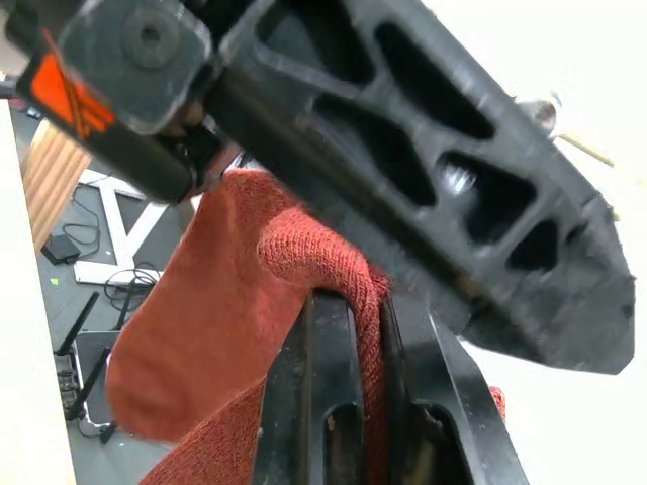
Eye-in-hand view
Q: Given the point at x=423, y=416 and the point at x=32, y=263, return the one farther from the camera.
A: The point at x=32, y=263 is deeper.
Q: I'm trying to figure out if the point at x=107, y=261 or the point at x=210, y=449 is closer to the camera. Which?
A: The point at x=210, y=449 is nearer the lens.
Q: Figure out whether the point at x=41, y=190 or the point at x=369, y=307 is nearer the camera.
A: The point at x=369, y=307 is nearer.
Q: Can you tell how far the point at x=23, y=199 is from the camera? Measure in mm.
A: Approximately 379 millimetres.
